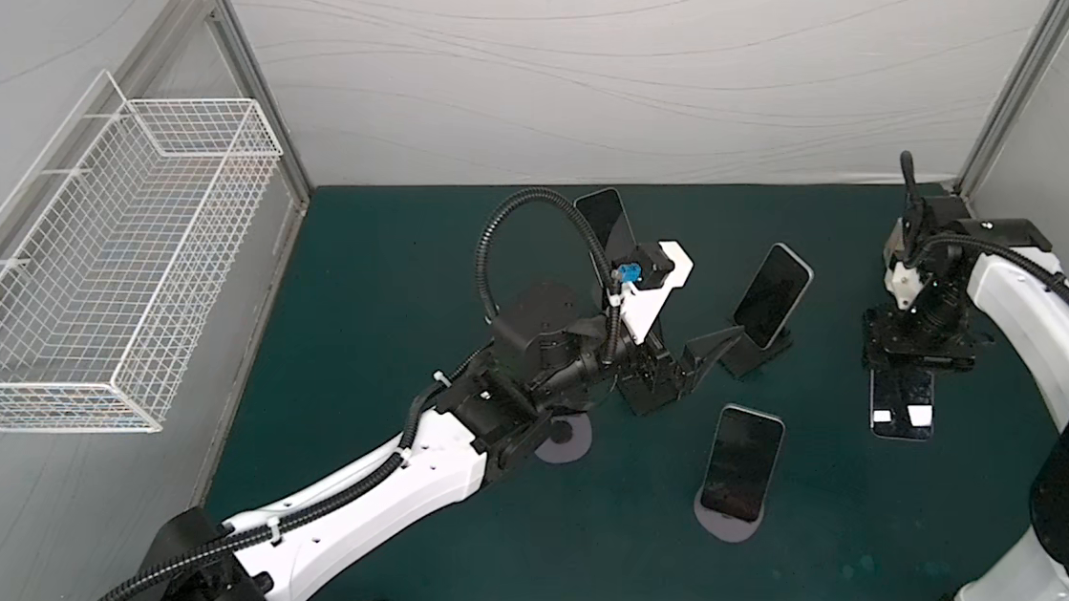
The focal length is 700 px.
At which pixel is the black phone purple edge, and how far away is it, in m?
(779, 275), 0.940 m
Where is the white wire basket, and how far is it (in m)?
(81, 300), 0.693 m
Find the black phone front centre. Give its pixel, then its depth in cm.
(745, 464), 79.3 cm
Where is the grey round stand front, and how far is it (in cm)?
(729, 527), 86.1 cm
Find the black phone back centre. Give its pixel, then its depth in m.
(602, 216), 1.020 m
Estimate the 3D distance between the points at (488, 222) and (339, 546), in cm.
23.7
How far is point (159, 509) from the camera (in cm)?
86.0
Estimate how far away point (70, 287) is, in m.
0.690
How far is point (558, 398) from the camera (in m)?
0.619
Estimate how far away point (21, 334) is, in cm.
63.0
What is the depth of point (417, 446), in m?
0.526
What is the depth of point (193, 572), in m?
0.453
